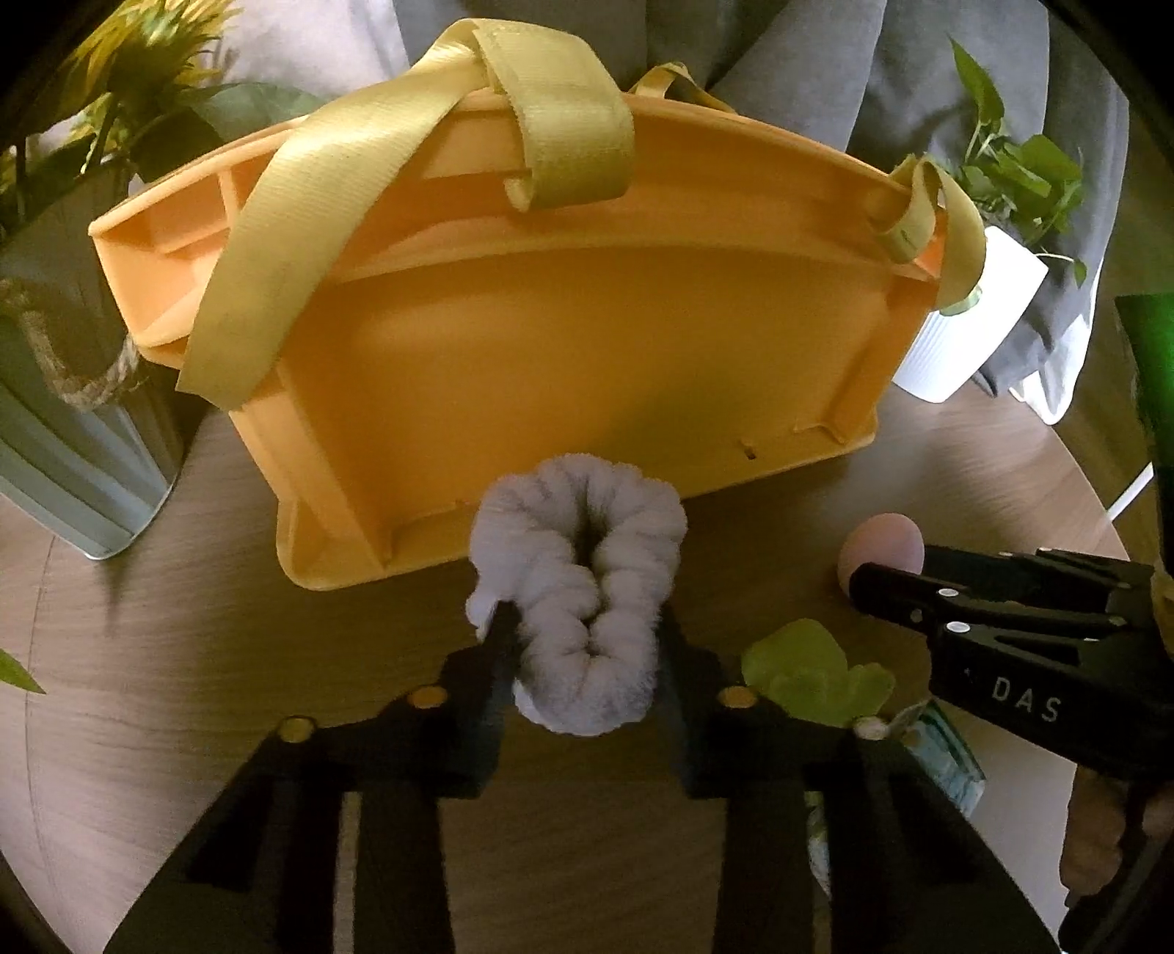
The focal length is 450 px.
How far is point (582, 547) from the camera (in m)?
0.129
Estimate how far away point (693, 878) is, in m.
0.099
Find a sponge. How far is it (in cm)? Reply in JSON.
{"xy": [885, 542], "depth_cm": 13.8}
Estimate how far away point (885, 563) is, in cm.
13.7
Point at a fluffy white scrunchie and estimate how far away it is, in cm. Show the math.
Location: (579, 580)
Endpoints: (477, 574), (660, 611)
Size in the image = sqrt((660 - 477)^2 + (611 - 574)^2) = 187 px
Real size: about 4.7 cm
Distance from the camera = focal length * real size / size in the image = 450 * 4.7 / 187 = 11.3 cm
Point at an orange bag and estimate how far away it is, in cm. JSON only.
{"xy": [571, 353], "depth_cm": 11.3}
